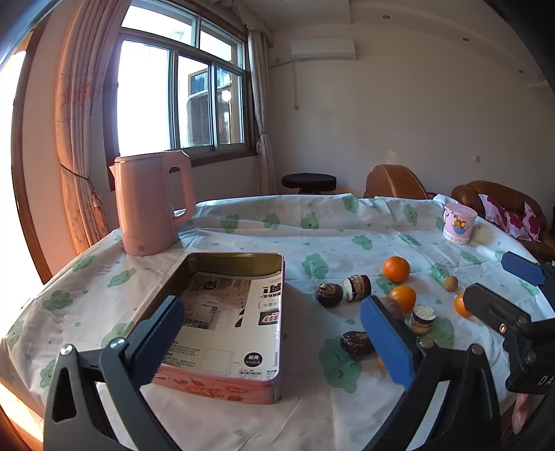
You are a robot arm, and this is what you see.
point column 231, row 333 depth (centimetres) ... 22
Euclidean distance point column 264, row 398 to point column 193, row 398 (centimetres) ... 7
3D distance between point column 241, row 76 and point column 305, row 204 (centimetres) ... 226
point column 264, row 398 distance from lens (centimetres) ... 14
